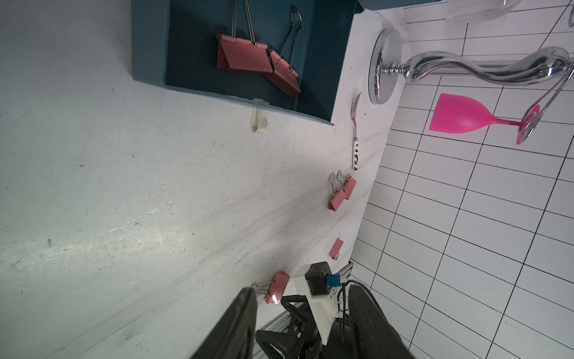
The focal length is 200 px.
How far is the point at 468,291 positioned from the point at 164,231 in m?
0.816

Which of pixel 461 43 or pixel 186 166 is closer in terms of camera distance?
pixel 186 166

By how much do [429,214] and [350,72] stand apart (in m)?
0.548

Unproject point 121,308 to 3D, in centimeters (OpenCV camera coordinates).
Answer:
(-15.6, 10.7, 17.9)

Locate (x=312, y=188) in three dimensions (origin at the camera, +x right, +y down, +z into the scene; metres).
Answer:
(0.031, 0.015, 0.389)

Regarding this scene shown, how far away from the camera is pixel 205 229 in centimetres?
22.5

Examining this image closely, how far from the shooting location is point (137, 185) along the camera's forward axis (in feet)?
0.531

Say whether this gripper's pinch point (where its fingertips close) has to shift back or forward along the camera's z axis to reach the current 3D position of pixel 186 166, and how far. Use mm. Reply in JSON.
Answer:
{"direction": "forward", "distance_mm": 94}

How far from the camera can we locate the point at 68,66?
11.9cm

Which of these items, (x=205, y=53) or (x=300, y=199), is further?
(x=300, y=199)

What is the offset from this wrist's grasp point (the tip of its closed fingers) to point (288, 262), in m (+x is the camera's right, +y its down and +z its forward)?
(-0.016, 0.101, 0.303)

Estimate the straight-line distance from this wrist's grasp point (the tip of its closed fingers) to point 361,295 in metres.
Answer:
0.030

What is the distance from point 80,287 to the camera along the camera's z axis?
0.152 meters

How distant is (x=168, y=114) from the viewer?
6.52 inches

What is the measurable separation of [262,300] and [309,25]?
40.1 centimetres

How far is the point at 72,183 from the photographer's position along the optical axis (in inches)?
5.24

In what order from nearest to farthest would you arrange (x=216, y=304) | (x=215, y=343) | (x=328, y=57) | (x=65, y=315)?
(x=215, y=343) < (x=65, y=315) < (x=328, y=57) < (x=216, y=304)

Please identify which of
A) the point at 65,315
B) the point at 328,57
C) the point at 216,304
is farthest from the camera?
the point at 216,304

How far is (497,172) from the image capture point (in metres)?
0.591

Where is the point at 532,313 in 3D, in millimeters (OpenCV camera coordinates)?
(625, 330, 530)

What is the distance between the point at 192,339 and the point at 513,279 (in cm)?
79.5

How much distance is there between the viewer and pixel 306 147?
336 millimetres

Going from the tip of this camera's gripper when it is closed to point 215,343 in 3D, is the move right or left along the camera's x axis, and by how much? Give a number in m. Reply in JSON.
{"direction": "left", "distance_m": 0.025}

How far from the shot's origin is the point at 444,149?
67.1 centimetres

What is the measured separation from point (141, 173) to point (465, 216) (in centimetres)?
80.6

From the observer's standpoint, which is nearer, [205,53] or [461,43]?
[205,53]

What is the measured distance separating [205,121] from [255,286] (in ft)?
0.848
